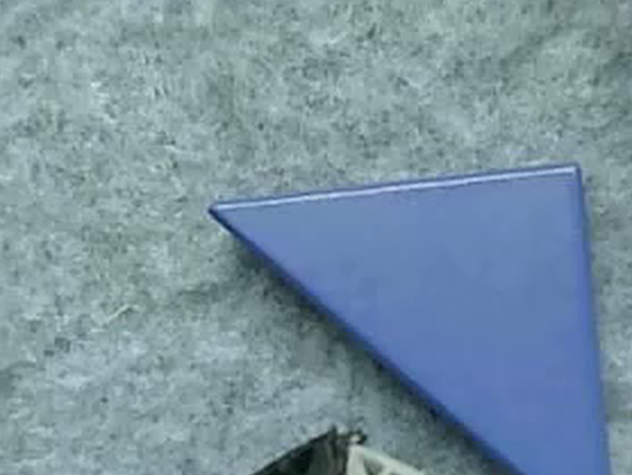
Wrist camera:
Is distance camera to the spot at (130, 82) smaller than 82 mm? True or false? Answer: False.
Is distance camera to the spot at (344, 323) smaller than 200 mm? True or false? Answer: True.
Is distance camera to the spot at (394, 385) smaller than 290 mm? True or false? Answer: True.
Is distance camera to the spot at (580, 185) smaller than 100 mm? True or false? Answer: False.
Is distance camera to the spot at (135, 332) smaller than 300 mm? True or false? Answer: True.
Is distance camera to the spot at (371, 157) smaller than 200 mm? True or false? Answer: True.
